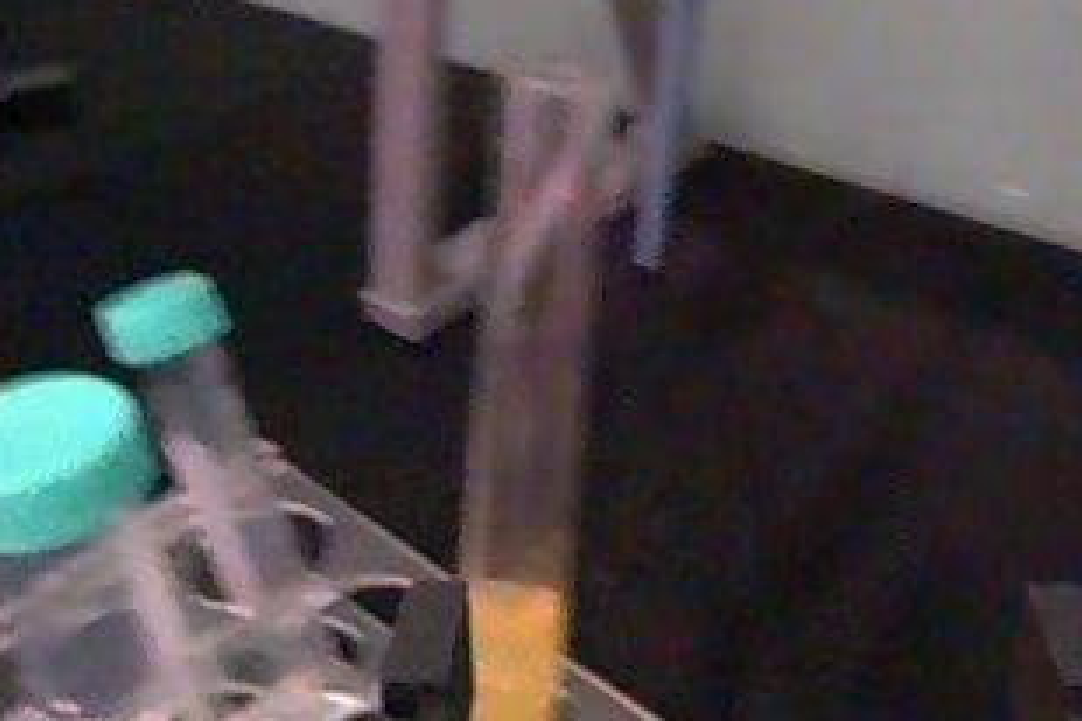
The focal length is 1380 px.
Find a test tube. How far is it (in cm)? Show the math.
Position in the image: (533, 337)
Opposite edges: (462, 508), (574, 518)
Span in the image = √((574 − 462)² + (518 − 508)²) = 112 px
True span ≈ 1.9 cm
Distance from the camera = focal length × true span ÷ span in the image = 1380 × 1.9 ÷ 112 = 23.4 cm
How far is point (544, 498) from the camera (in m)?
0.23
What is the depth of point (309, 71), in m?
0.68
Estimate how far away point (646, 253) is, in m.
0.38
